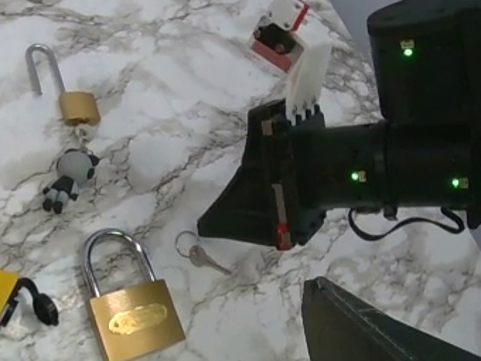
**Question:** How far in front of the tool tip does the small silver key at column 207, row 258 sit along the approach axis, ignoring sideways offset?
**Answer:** 201 mm.

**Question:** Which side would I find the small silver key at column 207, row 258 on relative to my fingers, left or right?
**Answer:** Right.

